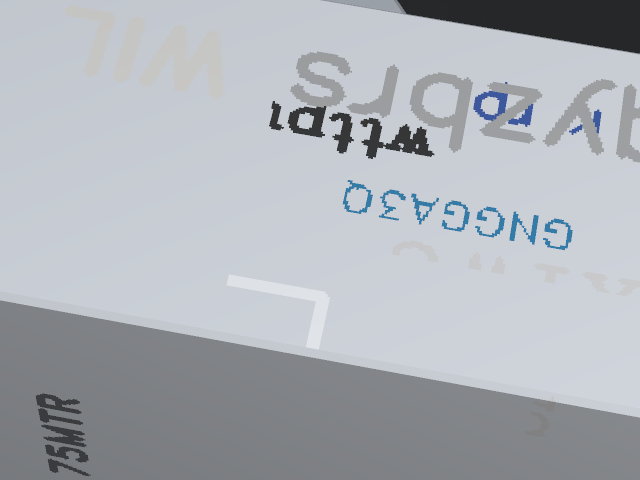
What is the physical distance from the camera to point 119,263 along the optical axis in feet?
0.776

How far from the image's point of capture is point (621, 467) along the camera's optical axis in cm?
24.0

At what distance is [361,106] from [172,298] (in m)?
0.038

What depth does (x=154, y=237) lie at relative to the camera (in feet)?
0.783

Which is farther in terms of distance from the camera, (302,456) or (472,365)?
(302,456)

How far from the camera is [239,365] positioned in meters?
0.236

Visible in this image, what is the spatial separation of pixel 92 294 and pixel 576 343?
0.059 metres

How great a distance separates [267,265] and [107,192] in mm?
23

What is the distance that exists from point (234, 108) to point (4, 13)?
35 mm

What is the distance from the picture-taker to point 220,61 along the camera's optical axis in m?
0.254

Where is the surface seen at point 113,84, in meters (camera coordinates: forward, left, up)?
(0.251, 0.027, 0.020)

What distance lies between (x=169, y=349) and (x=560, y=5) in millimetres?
800

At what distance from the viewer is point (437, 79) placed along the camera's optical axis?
0.254 metres

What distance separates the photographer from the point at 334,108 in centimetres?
25.1

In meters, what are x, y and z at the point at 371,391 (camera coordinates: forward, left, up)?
(0.236, -0.006, -0.019)

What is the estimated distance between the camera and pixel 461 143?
9.77 inches

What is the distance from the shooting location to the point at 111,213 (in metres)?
0.240

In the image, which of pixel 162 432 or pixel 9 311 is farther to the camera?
pixel 162 432

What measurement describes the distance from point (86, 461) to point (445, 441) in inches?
2.18

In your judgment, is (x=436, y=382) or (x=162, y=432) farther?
(x=162, y=432)

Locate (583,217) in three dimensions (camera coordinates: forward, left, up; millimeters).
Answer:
(243, -34, 3)
